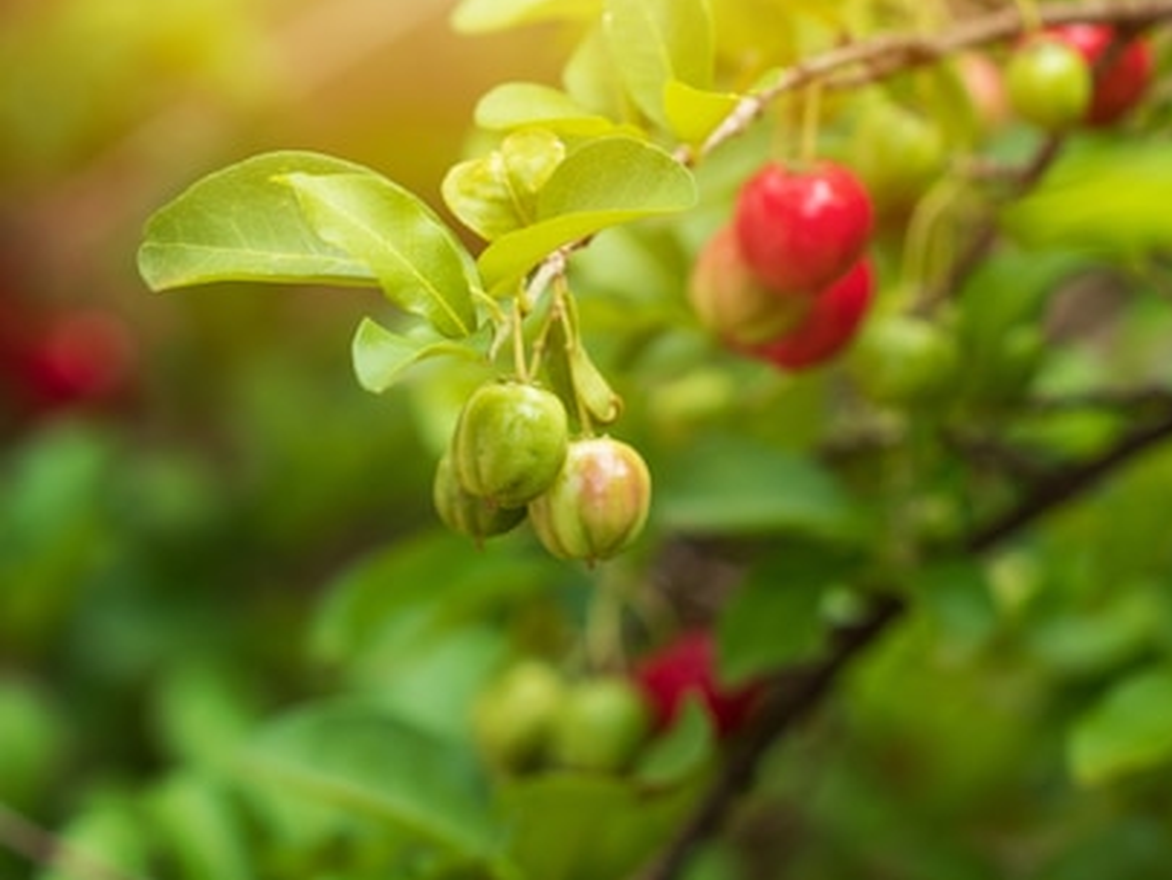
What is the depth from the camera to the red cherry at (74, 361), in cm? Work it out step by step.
Opposite edges: (6, 361), (130, 361)
Physical size across the view ≈ 2.9 cm
Apparent size = 130 - 6 = 124 px
Focal length ≈ 4930 px
Depth = focal length · physical size / apparent size = 4930 · 2.9 / 124 = 115.3 cm
